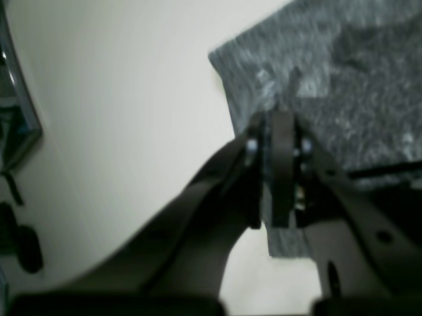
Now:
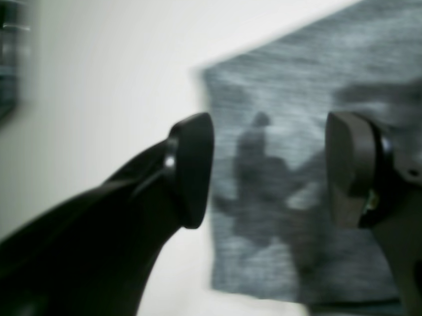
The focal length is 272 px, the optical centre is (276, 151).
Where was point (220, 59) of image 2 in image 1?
[230, 38]
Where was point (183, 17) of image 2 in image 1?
[180, 4]
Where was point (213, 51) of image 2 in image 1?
[220, 32]
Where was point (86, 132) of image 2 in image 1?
[112, 142]
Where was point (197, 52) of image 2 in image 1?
[204, 37]
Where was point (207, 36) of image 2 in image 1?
[210, 18]
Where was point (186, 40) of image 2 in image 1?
[189, 27]
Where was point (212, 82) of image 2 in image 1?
[228, 65]
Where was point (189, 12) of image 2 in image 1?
out of view
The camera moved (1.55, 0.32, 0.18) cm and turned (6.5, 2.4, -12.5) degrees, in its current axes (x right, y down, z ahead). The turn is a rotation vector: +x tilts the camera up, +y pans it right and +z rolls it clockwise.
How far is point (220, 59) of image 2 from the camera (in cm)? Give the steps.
Same point in image 1: (230, 38)
Lens distortion: small
Corrected for the turn = (230, 38) rotated by (-6.5, -2.4, 12.5) degrees = (242, 64)
Shift in x = 242 − 220 = 22 px
Pixels from centre = 242 − 276 = -34 px
Depth = (focal length × move right − pixels from centre × move ahead) / shift = (272 × 1.55 − (-34) × 0.18) / 22 = (421.6 − (-6.12)) / 22 = 427.72 / 22 = 19.4 cm
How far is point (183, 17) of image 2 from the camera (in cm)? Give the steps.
Same point in image 1: (180, 4)
Lens distortion: small
Corrected for the turn = (180, 4) rotated by (-6.5, -2.4, 12.5) degrees = (202, 23)
Shift in x = 202 − 183 = 19 px
Pixels from centre = 202 − 276 = -74 px
Depth = (focal length × move right − pixels from centre × move ahead) / shift = (272 × 1.55 − (-74) × 0.18) / 19 = (421.6 − (-13.32)) / 19 = 434.92 / 19 = 22.9 cm
